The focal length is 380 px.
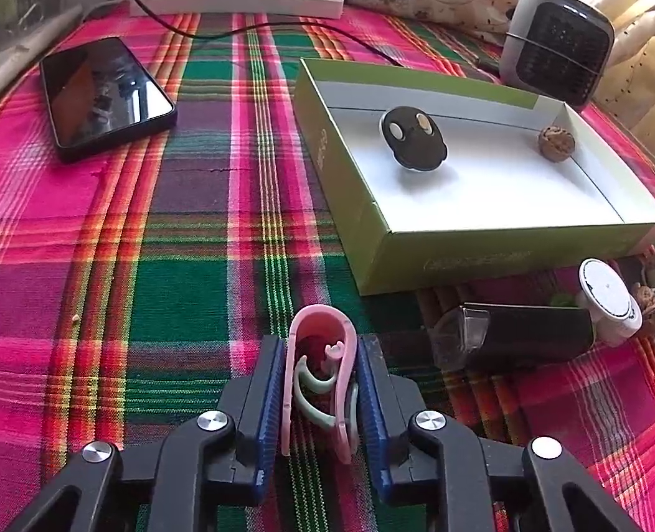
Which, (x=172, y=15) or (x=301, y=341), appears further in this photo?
(x=172, y=15)

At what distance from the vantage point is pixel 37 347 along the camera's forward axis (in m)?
0.109

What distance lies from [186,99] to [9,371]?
0.191 meters

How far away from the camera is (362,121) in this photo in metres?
0.231

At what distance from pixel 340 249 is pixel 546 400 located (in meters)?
0.110

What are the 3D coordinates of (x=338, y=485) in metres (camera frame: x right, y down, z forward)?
(0.004, 0.068, 0.105)

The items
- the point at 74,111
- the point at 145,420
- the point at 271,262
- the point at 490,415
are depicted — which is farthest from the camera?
the point at 74,111

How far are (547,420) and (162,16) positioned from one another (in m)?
0.481

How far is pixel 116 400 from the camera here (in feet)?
0.351

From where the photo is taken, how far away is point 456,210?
0.194 metres

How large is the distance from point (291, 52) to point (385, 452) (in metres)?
0.314

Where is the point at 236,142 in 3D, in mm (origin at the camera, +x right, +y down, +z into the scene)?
(-50, -67, 197)

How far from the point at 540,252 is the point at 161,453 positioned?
166 mm

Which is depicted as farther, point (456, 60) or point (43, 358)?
point (456, 60)

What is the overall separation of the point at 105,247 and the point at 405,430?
0.134 m

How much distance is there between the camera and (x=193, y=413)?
0.365 ft

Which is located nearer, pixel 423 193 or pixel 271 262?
pixel 271 262

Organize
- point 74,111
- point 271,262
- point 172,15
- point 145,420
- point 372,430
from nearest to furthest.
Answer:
point 372,430 → point 145,420 → point 271,262 → point 74,111 → point 172,15

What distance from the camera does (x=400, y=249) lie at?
13.0 centimetres

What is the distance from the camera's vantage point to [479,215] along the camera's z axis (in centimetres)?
19.5

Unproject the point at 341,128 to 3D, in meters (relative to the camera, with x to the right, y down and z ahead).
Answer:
(0.009, -0.083, 0.222)

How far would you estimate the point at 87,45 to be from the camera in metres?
0.235

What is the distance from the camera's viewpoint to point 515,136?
0.879 ft
